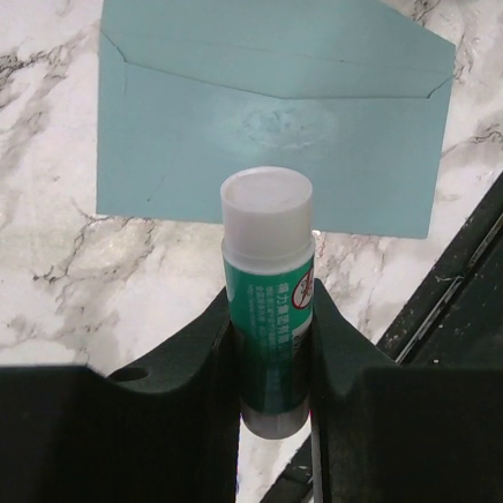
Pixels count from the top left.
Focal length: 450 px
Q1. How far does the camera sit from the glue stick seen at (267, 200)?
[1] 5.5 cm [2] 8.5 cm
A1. [2] 8.5 cm

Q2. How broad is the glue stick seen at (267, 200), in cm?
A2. 1.8 cm

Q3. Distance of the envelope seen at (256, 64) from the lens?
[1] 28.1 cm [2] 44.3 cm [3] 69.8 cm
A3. [1] 28.1 cm

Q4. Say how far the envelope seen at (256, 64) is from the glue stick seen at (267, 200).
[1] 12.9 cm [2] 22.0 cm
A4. [2] 22.0 cm

